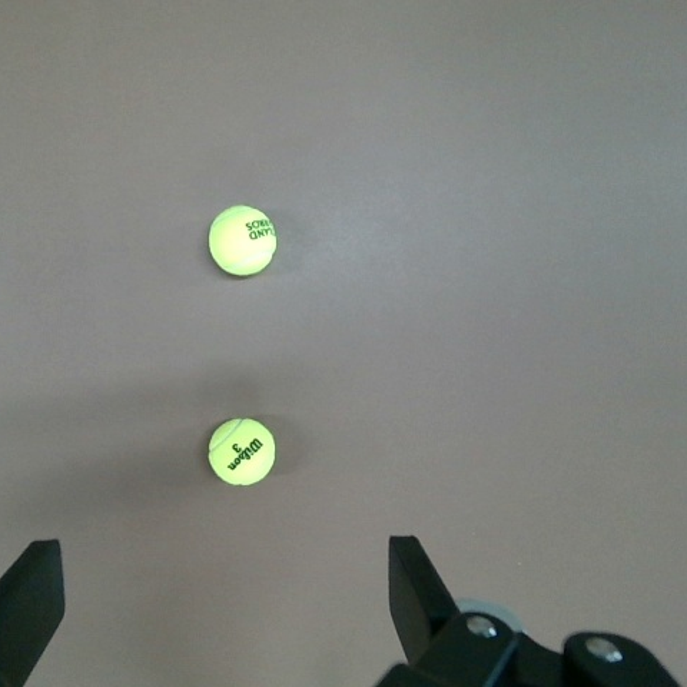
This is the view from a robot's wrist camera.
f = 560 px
Looking through the camera, the tennis ball at (241, 235) is about 53.2 cm away.
